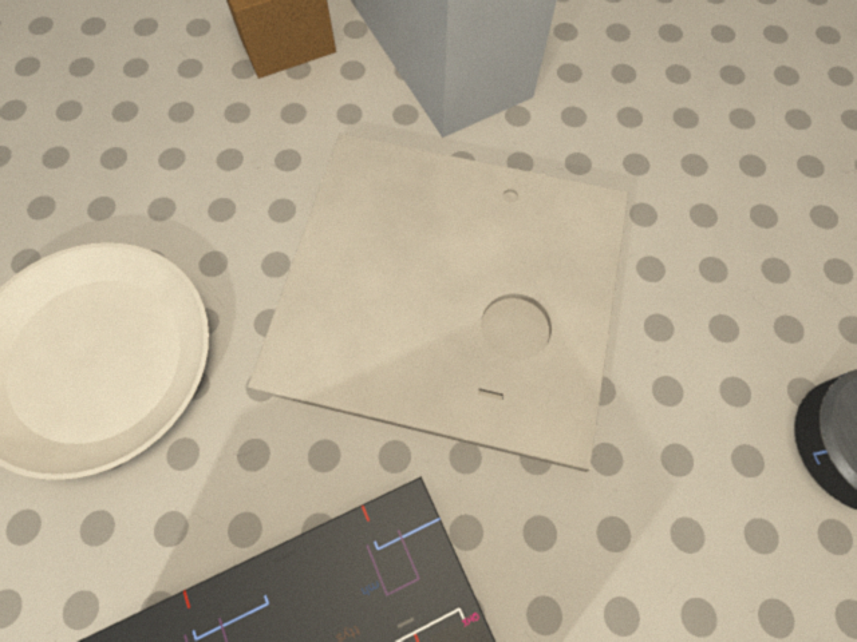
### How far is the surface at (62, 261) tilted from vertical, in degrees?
Approx. 56 deg.

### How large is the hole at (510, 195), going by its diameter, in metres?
Approx. 0.01 metres.

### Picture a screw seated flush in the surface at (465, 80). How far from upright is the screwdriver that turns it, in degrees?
Approx. 90 deg.

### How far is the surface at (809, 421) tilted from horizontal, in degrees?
Approx. 90 deg.

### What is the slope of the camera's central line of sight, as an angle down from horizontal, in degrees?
Approx. 69 deg.

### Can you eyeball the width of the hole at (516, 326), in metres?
Approx. 0.05 metres.

